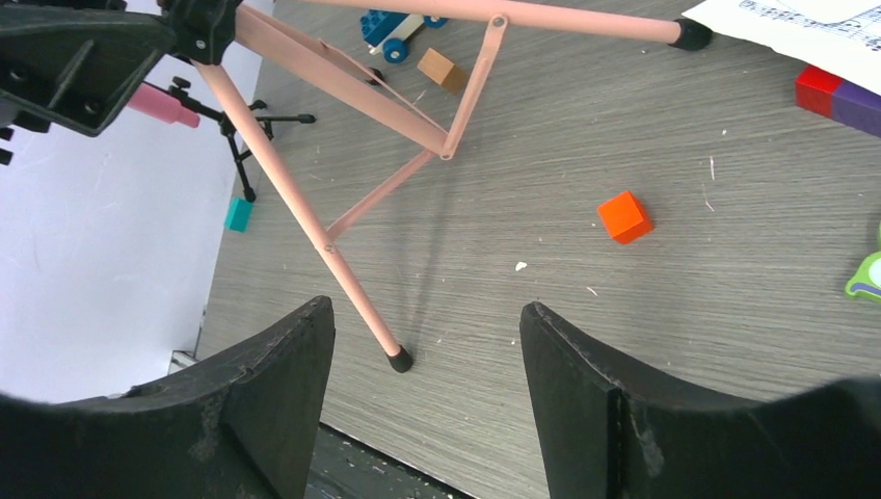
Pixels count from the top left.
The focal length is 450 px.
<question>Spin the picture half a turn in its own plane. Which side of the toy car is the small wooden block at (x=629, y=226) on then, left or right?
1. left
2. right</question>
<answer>1</answer>
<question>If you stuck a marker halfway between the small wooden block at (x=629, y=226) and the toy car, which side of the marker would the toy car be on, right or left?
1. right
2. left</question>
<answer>2</answer>
